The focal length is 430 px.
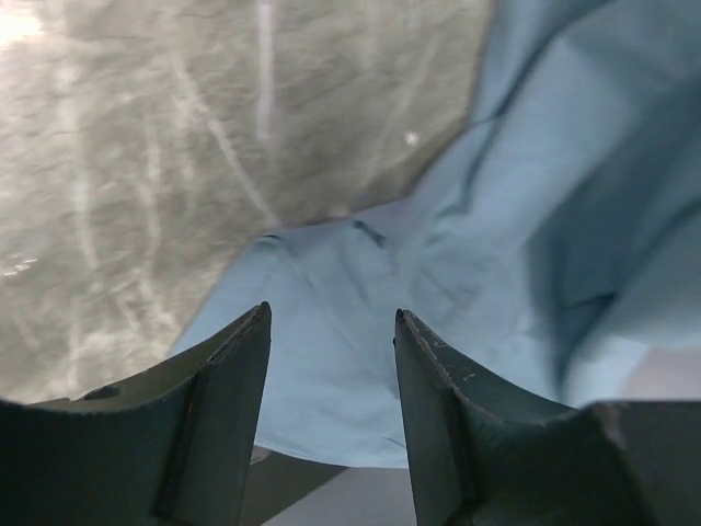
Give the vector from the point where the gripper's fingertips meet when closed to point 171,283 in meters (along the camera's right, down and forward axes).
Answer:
(-0.082, -0.009, 0.062)

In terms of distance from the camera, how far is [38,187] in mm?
176

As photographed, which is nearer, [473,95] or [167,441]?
[167,441]

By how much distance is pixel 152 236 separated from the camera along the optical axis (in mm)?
200

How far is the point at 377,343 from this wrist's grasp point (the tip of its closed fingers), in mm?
126

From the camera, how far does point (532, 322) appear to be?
0.283 m

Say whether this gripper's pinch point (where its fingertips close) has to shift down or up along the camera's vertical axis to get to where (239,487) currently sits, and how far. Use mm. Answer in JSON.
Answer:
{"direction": "down", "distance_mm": 40}

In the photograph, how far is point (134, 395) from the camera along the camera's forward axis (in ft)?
0.240

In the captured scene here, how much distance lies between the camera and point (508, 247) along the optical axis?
25.1 cm

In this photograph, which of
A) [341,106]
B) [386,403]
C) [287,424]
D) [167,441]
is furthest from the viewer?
[386,403]

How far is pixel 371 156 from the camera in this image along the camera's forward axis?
0.755ft

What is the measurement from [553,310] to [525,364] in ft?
0.153

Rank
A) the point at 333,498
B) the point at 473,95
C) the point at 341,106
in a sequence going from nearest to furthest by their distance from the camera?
the point at 341,106
the point at 473,95
the point at 333,498

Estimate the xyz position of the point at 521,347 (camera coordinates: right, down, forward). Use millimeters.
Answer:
(119, 57, 295)

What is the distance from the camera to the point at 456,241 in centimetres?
24.5

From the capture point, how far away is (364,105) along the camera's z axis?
0.717ft

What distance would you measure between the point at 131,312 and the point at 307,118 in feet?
0.421

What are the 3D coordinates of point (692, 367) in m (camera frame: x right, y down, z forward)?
(0.335, 0.099, 0.413)

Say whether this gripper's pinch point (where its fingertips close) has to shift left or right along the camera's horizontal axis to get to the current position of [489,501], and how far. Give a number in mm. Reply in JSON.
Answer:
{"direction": "right", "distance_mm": 26}

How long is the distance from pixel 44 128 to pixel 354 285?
0.531ft

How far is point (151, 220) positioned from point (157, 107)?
0.050 metres

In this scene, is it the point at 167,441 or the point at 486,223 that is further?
the point at 486,223

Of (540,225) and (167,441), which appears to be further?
(540,225)

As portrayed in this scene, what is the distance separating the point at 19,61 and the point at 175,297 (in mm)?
114

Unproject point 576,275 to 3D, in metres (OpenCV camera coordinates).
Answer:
(0.143, 0.006, 0.268)

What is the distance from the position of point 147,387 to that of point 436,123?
0.684ft

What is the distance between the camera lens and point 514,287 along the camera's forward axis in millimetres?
265
